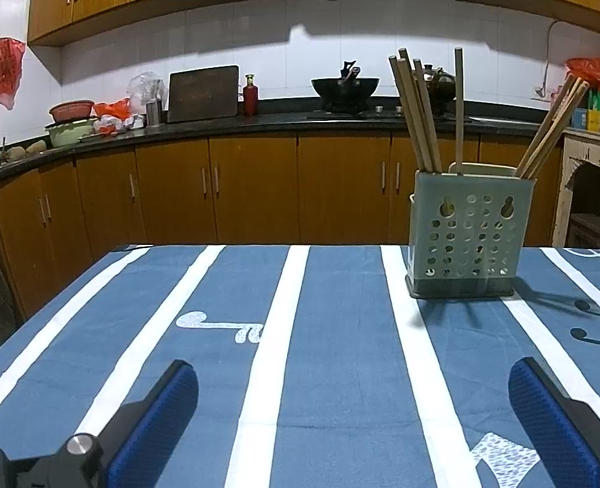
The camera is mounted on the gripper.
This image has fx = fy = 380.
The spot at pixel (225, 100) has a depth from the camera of 1.96m.
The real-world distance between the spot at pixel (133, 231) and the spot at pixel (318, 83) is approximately 1.12m.
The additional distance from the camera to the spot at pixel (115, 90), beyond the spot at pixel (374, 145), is 0.57m.
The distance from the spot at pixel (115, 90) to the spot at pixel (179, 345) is 2.27m.
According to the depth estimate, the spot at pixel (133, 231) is 1.73m from the camera.
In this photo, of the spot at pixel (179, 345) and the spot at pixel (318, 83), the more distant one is the spot at pixel (318, 83).
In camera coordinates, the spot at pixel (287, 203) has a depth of 1.60m.
